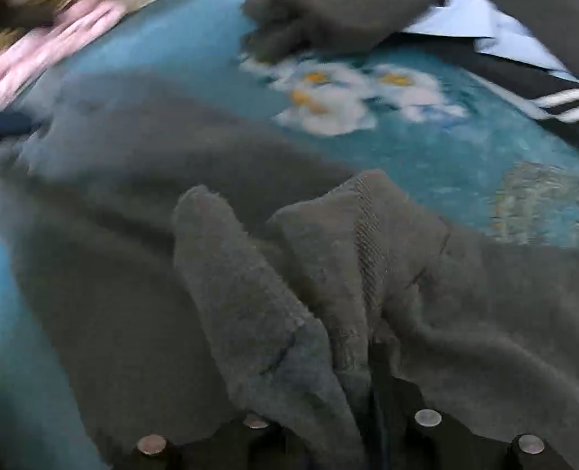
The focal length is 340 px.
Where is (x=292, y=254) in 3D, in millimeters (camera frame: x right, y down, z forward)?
(1, 7, 117)

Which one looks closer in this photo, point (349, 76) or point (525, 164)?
point (525, 164)

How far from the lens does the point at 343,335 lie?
10.0 centimetres

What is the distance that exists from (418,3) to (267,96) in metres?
0.195

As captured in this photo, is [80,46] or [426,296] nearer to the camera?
[426,296]

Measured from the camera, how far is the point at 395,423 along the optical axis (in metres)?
0.072

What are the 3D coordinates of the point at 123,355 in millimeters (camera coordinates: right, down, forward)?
(-82, 56, 145)

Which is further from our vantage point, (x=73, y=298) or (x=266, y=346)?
(x=73, y=298)

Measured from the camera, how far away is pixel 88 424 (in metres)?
0.129

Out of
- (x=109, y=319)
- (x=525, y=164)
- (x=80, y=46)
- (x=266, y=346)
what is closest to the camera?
(x=266, y=346)

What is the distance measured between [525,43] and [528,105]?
2.80 inches

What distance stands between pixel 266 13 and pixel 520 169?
279 millimetres

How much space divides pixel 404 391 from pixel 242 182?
13.4cm

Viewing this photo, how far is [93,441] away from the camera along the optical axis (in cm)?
12.4

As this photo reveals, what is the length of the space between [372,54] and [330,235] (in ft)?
0.934

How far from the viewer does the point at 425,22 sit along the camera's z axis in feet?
0.924

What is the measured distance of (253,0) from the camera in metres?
0.301

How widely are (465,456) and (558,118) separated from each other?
0.322 metres

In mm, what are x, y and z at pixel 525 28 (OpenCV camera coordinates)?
(233, -227, 244)

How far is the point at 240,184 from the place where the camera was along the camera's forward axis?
18.1 centimetres

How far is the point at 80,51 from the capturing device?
37.3 centimetres

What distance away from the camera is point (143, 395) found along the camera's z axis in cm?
13.4

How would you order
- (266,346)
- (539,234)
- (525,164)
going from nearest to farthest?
1. (266,346)
2. (539,234)
3. (525,164)
